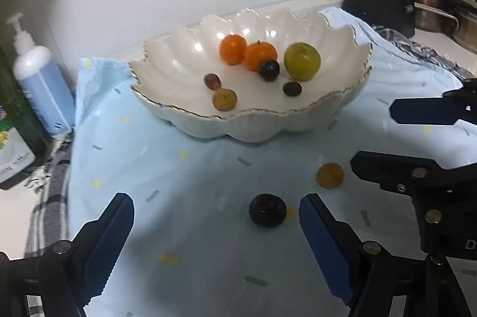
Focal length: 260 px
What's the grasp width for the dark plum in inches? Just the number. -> 1.1
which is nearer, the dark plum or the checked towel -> dark plum
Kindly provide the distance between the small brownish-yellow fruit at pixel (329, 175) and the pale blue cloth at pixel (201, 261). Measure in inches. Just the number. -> 4.7
